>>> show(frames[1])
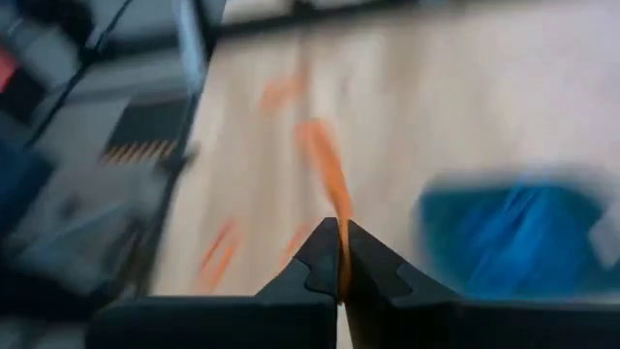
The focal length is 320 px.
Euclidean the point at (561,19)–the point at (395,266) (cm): 64.5
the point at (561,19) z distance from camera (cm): 50.7
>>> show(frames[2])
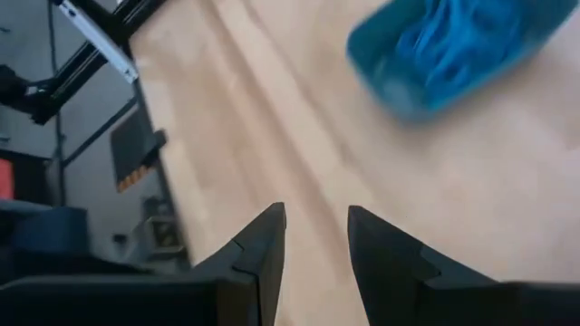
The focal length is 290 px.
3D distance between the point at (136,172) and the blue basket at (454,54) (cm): 183.0
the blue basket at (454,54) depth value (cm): 24.4
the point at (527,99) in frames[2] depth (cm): 24.5
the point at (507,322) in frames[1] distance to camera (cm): 3.6
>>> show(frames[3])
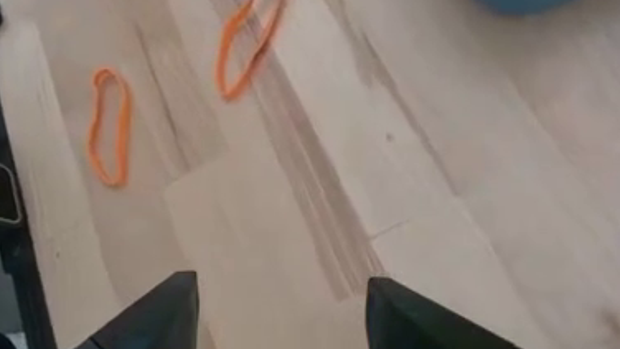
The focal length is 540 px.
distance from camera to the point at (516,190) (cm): 25.9
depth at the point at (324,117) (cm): 29.2
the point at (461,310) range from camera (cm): 24.8
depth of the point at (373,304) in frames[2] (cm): 8.1
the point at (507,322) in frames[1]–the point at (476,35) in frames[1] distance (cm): 60.0
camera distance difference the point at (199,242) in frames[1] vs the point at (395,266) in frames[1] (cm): 29.7
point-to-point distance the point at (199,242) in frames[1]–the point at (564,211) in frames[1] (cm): 36.9
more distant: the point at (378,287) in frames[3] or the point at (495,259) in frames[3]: point at (495,259) in frames[3]
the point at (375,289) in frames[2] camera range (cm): 8.0
